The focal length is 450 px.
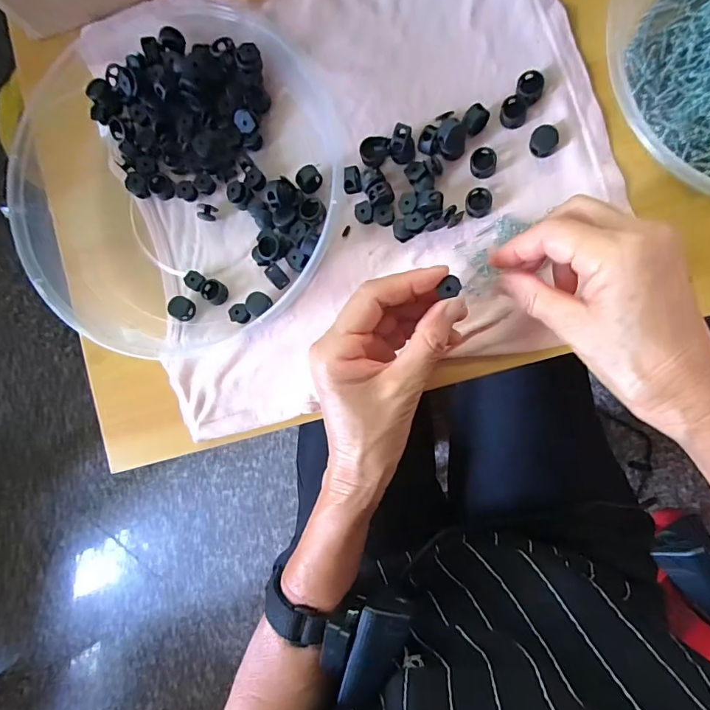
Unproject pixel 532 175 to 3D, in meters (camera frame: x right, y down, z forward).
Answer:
(0.119, -0.117, 0.299)

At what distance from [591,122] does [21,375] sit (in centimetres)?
114.2

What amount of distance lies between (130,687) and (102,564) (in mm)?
756

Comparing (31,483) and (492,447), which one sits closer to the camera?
(492,447)

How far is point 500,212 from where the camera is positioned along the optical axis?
0.301 m

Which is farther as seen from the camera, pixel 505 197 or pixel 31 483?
pixel 31 483

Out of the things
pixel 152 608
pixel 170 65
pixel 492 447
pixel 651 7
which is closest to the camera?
pixel 651 7

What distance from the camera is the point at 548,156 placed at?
299 millimetres

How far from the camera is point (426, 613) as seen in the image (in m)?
0.312

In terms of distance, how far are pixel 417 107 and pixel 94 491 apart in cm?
96.3

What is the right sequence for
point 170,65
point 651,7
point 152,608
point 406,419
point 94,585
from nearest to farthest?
point 406,419 → point 651,7 → point 170,65 → point 152,608 → point 94,585

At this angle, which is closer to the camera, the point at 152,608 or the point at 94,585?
the point at 152,608

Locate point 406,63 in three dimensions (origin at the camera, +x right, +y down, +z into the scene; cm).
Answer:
(3.8, -19.8, 32.7)

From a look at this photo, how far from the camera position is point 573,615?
0.830 feet

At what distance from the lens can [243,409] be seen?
0.327 metres

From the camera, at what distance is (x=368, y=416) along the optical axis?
240mm

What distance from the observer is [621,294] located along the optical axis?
204 millimetres

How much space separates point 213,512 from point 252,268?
693 millimetres

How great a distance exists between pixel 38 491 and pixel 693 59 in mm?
1193

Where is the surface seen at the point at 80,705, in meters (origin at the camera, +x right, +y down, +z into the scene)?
(-0.558, 0.723, 0.889)

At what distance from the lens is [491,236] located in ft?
0.991

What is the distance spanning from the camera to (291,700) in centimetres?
27.0

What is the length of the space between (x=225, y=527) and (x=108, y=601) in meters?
0.303
